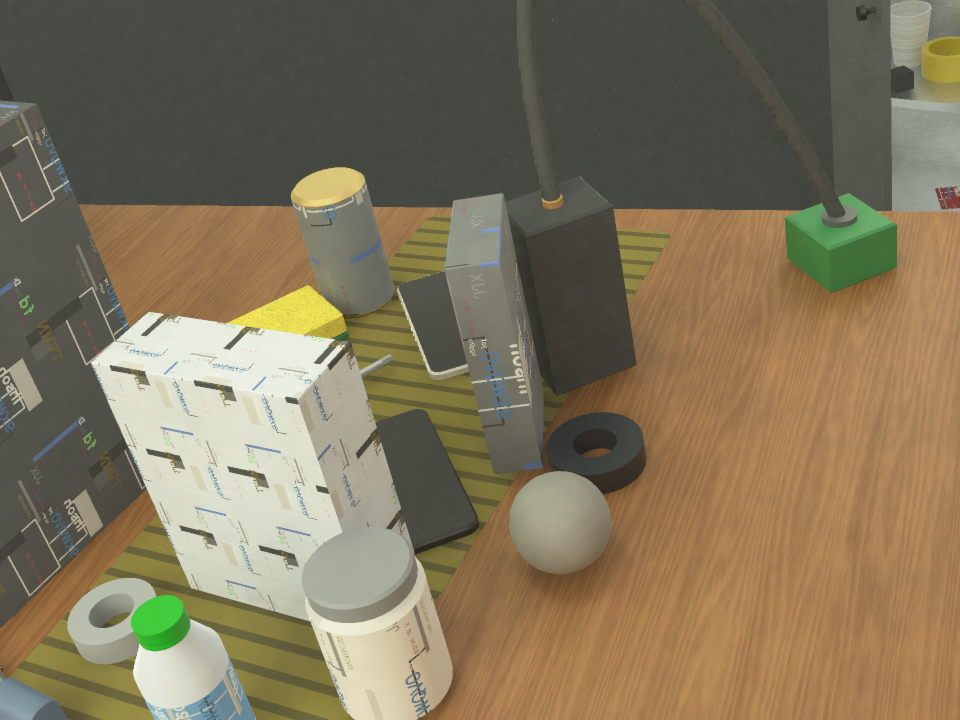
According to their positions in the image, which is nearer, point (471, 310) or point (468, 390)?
point (471, 310)

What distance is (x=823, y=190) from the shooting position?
1.04 metres

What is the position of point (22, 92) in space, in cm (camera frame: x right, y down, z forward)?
(-147.4, -86.2, 414.0)

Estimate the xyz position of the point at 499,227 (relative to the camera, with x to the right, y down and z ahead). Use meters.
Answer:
(0.013, -0.090, 0.875)

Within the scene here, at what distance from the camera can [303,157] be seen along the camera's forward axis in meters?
3.31

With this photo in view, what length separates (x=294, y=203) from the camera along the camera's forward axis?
1106 mm

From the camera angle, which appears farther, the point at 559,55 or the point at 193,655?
the point at 559,55

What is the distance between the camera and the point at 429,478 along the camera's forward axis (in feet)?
3.09

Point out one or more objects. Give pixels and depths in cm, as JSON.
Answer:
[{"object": "can", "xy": [343, 241], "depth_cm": 111.1}]

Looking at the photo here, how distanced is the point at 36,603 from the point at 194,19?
379.8 cm

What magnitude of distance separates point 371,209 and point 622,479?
1.203 ft

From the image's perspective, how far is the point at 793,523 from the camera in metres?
0.85

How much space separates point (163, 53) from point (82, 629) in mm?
3608

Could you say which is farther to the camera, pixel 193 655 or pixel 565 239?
pixel 565 239

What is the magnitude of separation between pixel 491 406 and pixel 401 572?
0.21 metres

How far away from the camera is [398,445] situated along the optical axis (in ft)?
3.22

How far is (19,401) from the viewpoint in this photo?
0.89m

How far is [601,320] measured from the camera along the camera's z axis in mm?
984
